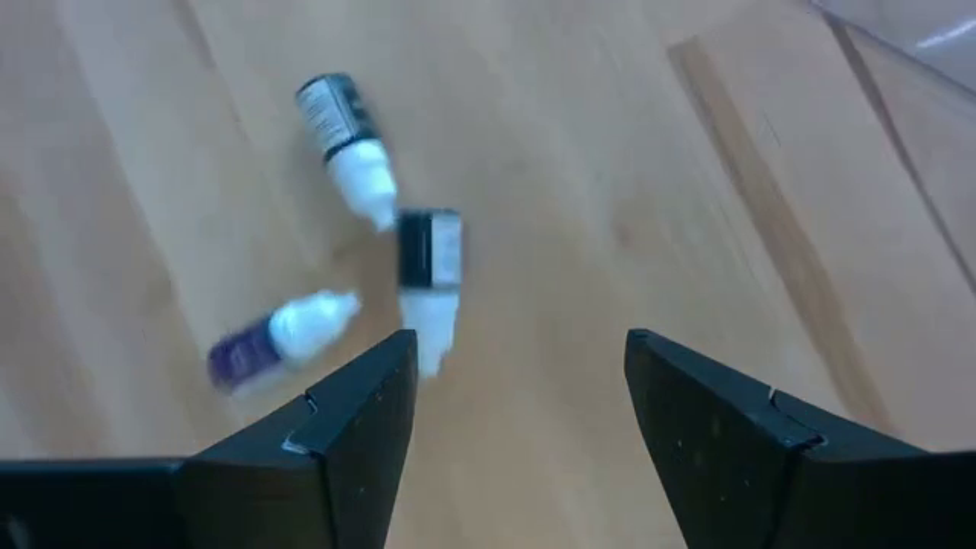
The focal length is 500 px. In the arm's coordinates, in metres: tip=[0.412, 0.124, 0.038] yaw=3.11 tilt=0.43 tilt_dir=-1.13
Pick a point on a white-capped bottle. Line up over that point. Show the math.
White-capped bottle: at (340, 124)
Where the gripper would land: (549, 337)
Offset right in the picture: about -0.061 m
Offset up in the picture: about 0.064 m
Picture right, in the arm's axes = (cos(yaw), sin(yaw)) = (cos(3.11), sin(3.11)) = (-1.000, 0.032)
Picture up, in the arm's axes = (-sin(yaw), cos(yaw)) = (-0.032, -1.000)
Move = offset right * picture right + offset up * picture up = -0.061 * (-1.000, 0.032) + 0.064 * (-0.032, -1.000) = (0.059, -0.066) m
Goal = tip + move = (0.412, 0.124) + (0.059, -0.066) = (0.471, 0.058) m
Length of the move = sqrt(0.059^2 + (-0.066)^2) = 0.089 m
Already lined up (within 0.02 m)? 0.089 >= 0.02, so no
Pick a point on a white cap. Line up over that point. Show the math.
White cap: at (360, 173)
Where the gripper would land: (549, 337)
Offset right in the picture: about -0.056 m
Offset up in the picture: about 0.049 m
Picture right, in the arm's axes = (cos(yaw), sin(yaw)) = (cos(3.11), sin(3.11)) = (-1.000, 0.032)
Picture up, in the arm's axes = (-sin(yaw), cos(yaw)) = (-0.032, -1.000)
Move = offset right * picture right + offset up * picture up = -0.056 * (-1.000, 0.032) + 0.049 * (-0.032, -1.000) = (0.054, -0.051) m
Goal = tip + move = (0.412, 0.124) + (0.054, -0.051) = (0.466, 0.073) m
Length of the move = sqrt(0.054^2 + (-0.051)^2) = 0.074 m
Already lined up (within 0.02 m)? 0.074 >= 0.02, so no
